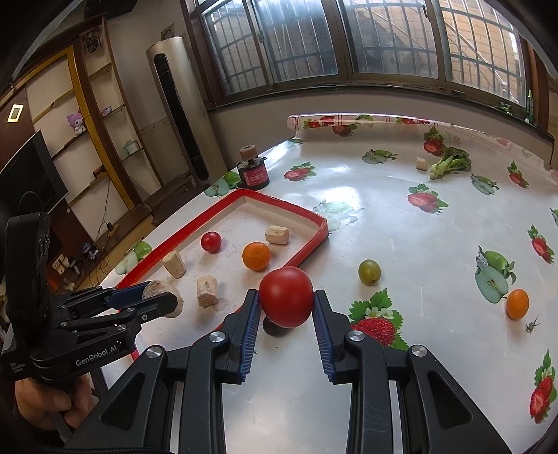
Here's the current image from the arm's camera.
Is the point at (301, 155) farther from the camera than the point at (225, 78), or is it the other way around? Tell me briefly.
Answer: That's the point at (225, 78).
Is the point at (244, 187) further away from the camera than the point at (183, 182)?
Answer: Nope.
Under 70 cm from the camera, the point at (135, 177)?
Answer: Nope.
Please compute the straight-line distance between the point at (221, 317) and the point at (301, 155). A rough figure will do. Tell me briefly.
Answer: It's about 44 cm.
